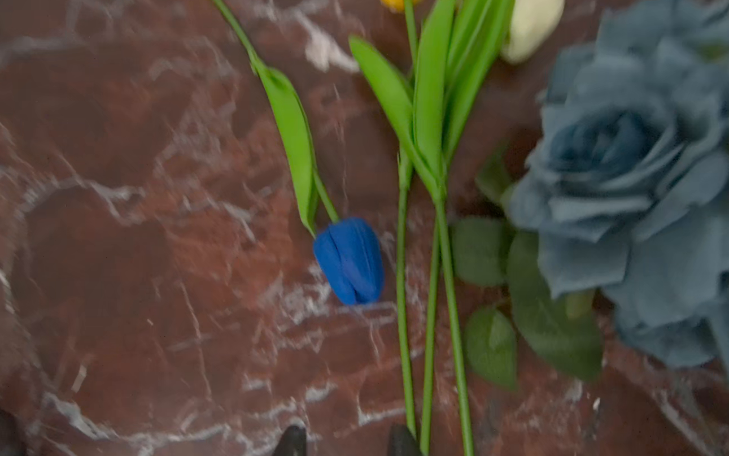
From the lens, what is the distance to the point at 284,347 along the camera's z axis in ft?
0.720

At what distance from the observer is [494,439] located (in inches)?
8.34

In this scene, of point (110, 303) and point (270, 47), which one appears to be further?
point (270, 47)

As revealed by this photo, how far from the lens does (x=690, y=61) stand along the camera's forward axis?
0.139 m

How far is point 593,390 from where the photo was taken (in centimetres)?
21.8

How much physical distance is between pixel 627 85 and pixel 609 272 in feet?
0.217

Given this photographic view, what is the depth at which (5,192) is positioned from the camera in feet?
0.770

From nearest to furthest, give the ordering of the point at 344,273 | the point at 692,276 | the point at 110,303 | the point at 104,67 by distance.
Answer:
the point at 692,276 < the point at 344,273 < the point at 110,303 < the point at 104,67

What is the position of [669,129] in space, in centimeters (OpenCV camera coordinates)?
(9.9, -3.0, 12.9)

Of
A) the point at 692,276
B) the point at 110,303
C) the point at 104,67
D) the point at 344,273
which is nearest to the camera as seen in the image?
the point at 692,276

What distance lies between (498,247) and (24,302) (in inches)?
11.06

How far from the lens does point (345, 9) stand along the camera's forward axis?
0.265m

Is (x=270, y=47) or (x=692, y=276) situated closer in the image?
(x=692, y=276)

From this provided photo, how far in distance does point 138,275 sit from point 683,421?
12.54 inches

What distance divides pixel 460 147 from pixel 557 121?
2.92 inches

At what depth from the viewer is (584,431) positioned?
0.214 meters

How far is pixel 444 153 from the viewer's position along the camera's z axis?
22.3 centimetres

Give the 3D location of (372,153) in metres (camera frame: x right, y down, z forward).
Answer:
(0.004, -0.044, 0.244)

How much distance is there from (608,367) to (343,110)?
0.691ft

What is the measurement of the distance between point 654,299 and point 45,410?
0.302 metres

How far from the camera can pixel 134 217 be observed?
0.764 ft

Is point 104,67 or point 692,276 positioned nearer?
point 692,276

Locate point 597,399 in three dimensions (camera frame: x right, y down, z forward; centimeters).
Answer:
(12.7, 8.8, 21.7)
